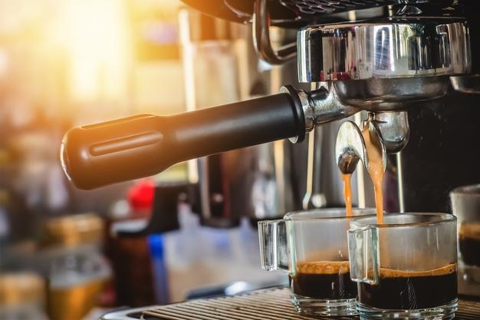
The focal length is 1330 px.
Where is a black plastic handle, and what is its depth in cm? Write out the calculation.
Position in the image: (175, 139)
Opposite edges: (63, 162), (302, 111)
Size in pixels = sqrt((302 - 63)^2 + (162 - 111)^2) = 244 px
True size ≈ 12.5 cm
Depth = focal length * true size / size in pixels = 1330 * 12.5 / 244 = 68.1 cm
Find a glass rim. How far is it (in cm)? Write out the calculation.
Position in the image: (425, 223)
Opposite edges: (350, 223), (456, 217)
Size in pixels = sqrt((456 - 350)^2 + (223 - 217)^2) = 106 px
True size ≈ 5.8 cm
Depth = focal length * true size / size in pixels = 1330 * 5.8 / 106 = 72.8 cm
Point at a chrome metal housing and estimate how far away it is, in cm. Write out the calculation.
Position in the image: (383, 50)
Opposite edges: (297, 56), (469, 44)
Size in pixels = sqrt((469 - 297)^2 + (56 - 44)^2) = 172 px
True size ≈ 8.9 cm
Depth = focal length * true size / size in pixels = 1330 * 8.9 / 172 = 68.8 cm
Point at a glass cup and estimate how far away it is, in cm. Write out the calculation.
Position in the image: (312, 258)
Opposite edges: (290, 212), (338, 314)
Size in pixels = sqrt((338 - 290)^2 + (314 - 212)^2) = 113 px
True size ≈ 6.3 cm
Depth = focal length * true size / size in pixels = 1330 * 6.3 / 113 = 74.2 cm
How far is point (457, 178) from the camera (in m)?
0.787
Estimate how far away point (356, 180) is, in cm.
82.9
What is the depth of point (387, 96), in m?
0.693
